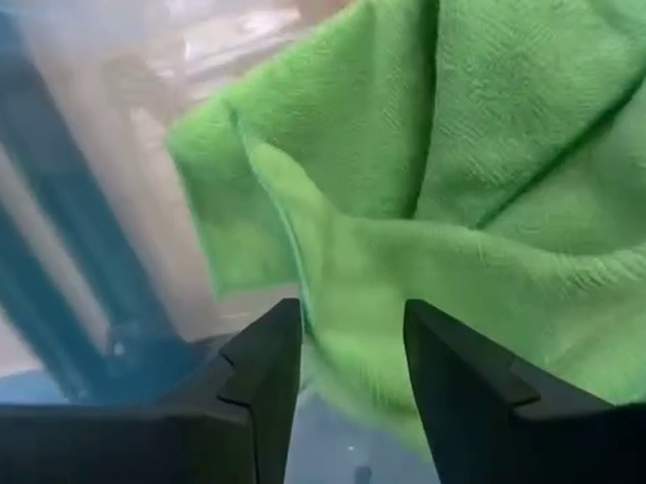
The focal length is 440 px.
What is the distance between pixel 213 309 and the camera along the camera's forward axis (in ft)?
0.797

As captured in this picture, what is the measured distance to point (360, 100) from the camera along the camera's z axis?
0.151 m

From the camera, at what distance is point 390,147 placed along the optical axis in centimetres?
15.9

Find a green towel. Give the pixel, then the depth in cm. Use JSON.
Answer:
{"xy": [517, 175], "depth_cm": 14.6}

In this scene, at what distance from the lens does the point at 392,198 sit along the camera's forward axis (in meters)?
0.168

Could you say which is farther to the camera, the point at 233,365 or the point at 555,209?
the point at 555,209

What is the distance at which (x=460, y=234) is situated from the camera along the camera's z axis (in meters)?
0.138

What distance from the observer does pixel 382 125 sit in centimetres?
15.6

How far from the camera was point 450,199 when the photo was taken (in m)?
0.157

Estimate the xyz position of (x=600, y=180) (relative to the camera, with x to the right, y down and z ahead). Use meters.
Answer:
(0.085, -0.019, 0.134)

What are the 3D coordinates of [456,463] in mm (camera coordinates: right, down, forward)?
(23, 39, 76)

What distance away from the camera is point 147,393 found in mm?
250

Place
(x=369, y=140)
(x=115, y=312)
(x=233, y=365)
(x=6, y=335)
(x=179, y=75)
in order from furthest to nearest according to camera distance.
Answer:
1. (x=6, y=335)
2. (x=115, y=312)
3. (x=179, y=75)
4. (x=369, y=140)
5. (x=233, y=365)

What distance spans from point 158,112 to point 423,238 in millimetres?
128

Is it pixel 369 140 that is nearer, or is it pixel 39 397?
pixel 369 140

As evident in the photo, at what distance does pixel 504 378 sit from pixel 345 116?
10.9cm

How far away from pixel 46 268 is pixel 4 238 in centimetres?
2.3

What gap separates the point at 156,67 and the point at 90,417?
178 mm
